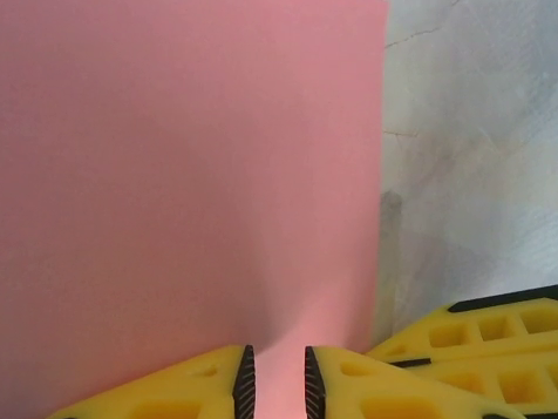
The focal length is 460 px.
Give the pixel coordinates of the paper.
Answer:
(142, 170)

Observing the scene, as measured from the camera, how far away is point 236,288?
0.293 feet

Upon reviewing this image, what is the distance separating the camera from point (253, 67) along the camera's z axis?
79 mm

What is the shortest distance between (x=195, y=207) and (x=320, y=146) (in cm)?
3.2

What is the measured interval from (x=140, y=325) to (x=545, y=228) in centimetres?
20.6

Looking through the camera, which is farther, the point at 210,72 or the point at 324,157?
the point at 324,157

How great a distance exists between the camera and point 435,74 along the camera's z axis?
0.396 ft

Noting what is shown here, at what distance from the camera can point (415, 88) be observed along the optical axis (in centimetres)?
11.6

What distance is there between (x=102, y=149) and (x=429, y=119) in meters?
0.09

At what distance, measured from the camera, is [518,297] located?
129mm

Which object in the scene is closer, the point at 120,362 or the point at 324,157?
the point at 120,362

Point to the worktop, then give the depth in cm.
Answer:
[516, 87], 15.8 cm

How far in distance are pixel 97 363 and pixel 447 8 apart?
0.374 feet

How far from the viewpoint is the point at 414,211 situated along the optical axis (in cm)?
12.9

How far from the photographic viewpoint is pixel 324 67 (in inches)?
3.60

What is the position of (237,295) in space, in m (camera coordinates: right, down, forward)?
(-0.008, 0.016, 0.090)

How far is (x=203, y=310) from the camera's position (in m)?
0.09

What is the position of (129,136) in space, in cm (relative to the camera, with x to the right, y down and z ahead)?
(-2.2, -1.1, 6.7)

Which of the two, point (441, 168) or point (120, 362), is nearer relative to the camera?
point (120, 362)
